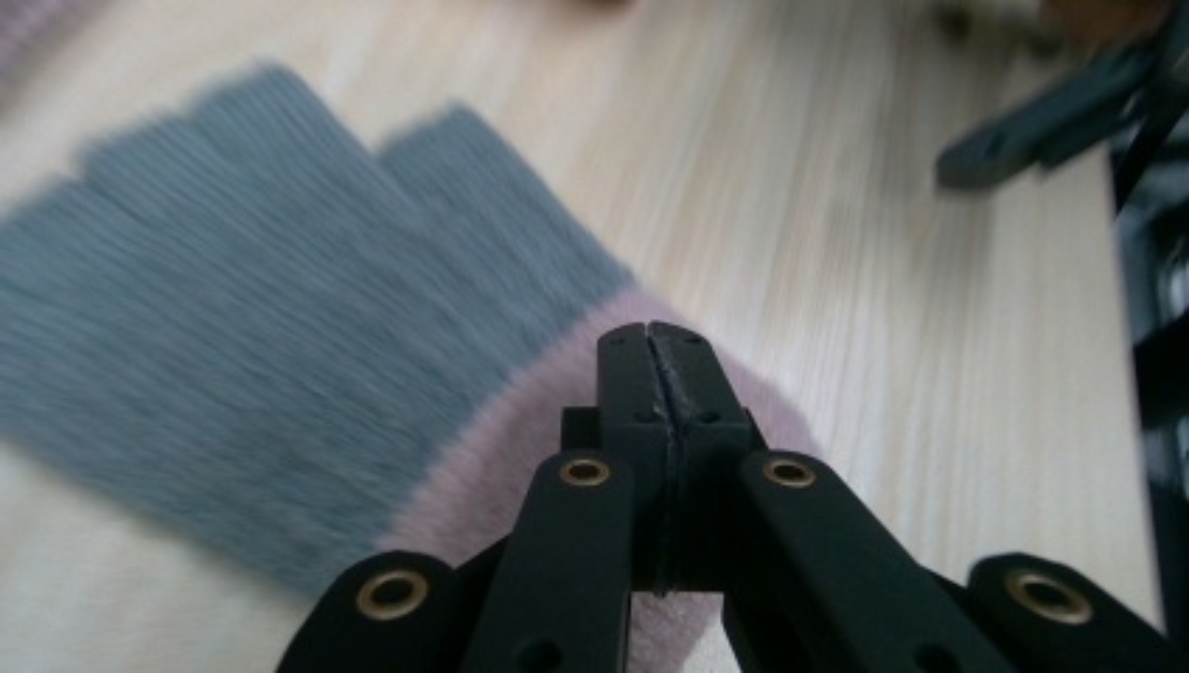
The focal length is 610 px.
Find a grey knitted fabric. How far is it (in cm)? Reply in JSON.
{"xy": [279, 301], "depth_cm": 12.8}
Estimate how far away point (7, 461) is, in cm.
10.6
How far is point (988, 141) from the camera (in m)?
0.14
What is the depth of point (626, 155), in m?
0.17
